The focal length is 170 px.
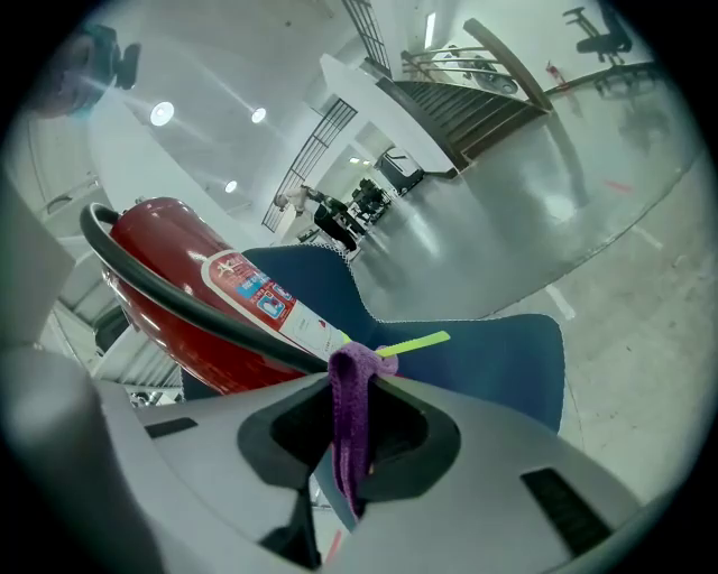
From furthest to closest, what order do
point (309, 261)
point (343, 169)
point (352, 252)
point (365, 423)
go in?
point (343, 169) > point (352, 252) > point (309, 261) > point (365, 423)

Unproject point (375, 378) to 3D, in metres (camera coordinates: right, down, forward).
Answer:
(0.011, 0.051, 0.091)

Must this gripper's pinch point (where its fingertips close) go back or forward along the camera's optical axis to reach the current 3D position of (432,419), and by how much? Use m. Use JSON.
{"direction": "back", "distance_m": 0.054}

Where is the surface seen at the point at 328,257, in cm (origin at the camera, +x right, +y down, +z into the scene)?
(-5.9, -7.2, 36.3)

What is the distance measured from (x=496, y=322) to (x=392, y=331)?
21.4 centimetres

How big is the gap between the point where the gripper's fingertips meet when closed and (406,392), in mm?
46

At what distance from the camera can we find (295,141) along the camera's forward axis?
13.620 feet

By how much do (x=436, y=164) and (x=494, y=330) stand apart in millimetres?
2438

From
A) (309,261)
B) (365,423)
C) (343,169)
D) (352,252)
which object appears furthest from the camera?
(343,169)

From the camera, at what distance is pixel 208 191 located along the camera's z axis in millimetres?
3724

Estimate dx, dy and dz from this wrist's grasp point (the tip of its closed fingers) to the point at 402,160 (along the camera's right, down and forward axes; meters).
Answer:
(1.015, -2.837, 2.961)

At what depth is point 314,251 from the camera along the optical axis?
14.30 inches

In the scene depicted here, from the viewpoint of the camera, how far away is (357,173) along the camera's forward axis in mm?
4538

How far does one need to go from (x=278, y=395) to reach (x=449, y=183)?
2257 millimetres

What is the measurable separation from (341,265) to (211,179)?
630.7cm

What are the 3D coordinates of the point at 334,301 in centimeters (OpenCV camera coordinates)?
(-4.5, 2.4, 37.3)

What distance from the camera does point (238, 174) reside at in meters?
4.463

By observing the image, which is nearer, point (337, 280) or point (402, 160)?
point (337, 280)

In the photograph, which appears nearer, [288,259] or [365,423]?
[365,423]

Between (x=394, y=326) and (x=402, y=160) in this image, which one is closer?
(x=394, y=326)

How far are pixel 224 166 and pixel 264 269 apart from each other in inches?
250.09

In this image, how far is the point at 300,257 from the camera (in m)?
0.364

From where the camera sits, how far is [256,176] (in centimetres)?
500.4

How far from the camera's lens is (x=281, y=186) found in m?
5.265

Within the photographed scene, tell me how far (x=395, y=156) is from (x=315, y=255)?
399.5 cm

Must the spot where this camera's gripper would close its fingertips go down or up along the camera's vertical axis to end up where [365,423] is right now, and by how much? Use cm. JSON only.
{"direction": "down", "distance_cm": 2.5}

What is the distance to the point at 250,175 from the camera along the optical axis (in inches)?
192.50
